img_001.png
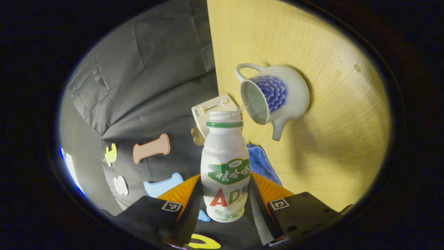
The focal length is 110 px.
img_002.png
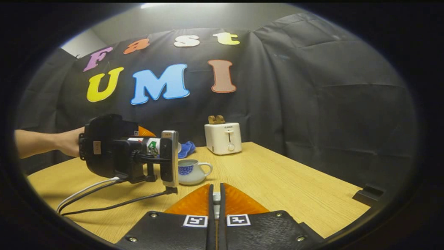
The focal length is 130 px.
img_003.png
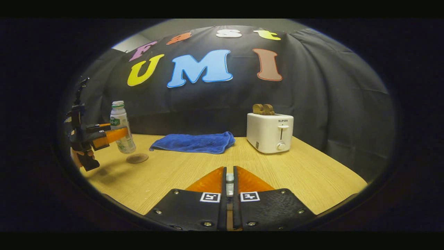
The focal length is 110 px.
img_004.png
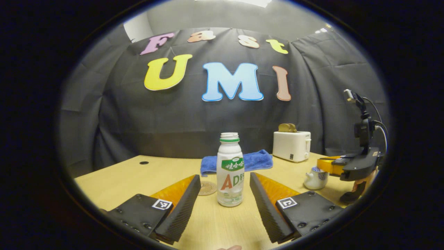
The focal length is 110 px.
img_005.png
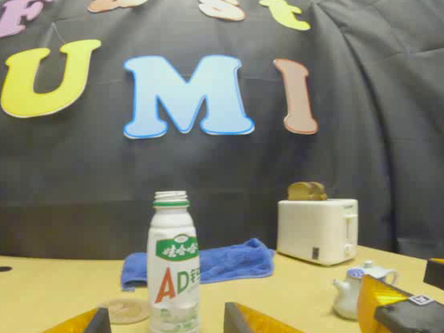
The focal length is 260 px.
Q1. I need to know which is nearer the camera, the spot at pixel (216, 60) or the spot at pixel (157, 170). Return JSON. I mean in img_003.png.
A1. {"answer": "spot at pixel (157, 170)"}

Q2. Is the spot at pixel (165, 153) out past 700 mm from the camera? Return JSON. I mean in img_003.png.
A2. {"answer": false}

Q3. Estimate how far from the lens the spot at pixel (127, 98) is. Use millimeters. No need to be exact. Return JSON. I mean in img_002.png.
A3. {"answer_mm": 679}

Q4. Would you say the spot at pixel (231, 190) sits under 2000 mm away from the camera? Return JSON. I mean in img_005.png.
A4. {"answer": true}

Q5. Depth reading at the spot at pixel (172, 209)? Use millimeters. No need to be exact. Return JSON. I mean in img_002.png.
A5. {"answer_mm": 69}

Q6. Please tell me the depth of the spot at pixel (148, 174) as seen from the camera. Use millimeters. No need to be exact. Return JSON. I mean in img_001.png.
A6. {"answer_mm": 489}

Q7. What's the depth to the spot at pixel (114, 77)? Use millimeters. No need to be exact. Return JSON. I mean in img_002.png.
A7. {"answer_mm": 623}

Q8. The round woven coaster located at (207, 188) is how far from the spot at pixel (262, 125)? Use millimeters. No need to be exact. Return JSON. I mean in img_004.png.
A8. {"answer_mm": 529}

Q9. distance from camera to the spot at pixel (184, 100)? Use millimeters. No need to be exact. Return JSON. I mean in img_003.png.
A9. {"answer_mm": 554}

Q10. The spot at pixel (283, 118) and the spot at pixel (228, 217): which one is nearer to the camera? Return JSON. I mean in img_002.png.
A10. {"answer": "spot at pixel (228, 217)"}

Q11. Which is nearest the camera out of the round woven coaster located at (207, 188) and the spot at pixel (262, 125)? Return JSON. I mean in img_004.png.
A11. {"answer": "round woven coaster located at (207, 188)"}

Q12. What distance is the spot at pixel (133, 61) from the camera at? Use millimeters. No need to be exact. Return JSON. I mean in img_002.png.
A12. {"answer_mm": 655}

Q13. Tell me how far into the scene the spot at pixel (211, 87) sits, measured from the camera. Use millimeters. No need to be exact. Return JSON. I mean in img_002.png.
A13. {"answer_mm": 761}

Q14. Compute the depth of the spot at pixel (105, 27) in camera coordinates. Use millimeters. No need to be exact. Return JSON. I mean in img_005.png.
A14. {"answer_mm": 706}

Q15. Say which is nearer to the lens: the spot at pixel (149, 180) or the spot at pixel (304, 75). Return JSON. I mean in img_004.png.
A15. {"answer": "spot at pixel (149, 180)"}

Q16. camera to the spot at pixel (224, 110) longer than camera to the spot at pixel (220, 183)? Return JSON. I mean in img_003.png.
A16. {"answer": true}

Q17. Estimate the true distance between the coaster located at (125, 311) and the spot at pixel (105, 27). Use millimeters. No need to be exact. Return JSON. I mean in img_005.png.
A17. {"answer_mm": 937}

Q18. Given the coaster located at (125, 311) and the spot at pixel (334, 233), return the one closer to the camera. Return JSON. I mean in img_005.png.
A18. {"answer": "coaster located at (125, 311)"}

